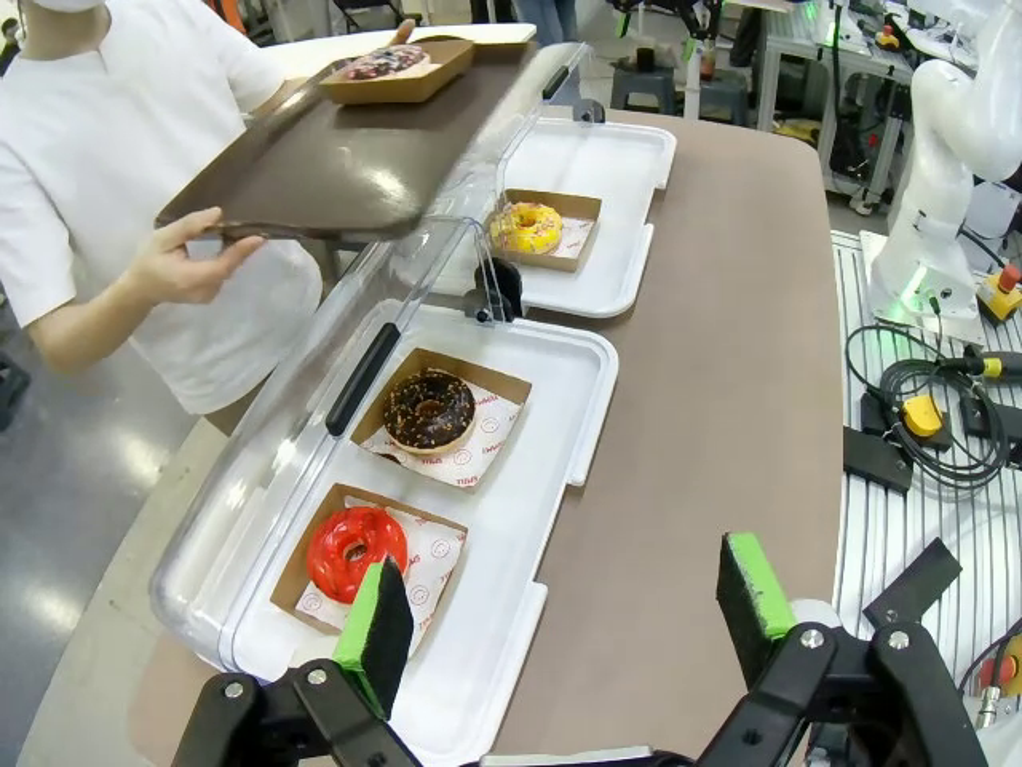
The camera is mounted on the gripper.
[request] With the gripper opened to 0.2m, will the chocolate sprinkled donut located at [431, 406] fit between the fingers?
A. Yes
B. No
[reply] A. Yes
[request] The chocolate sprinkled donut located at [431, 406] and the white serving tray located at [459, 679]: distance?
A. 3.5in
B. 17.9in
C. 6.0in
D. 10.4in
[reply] D. 10.4in
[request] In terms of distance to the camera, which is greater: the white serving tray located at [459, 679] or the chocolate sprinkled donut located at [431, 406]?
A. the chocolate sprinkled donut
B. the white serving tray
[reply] A. the chocolate sprinkled donut
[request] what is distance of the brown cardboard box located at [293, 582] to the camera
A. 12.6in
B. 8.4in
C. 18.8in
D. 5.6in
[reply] C. 18.8in
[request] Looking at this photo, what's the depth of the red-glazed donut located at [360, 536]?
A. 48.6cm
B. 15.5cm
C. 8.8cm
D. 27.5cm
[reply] A. 48.6cm
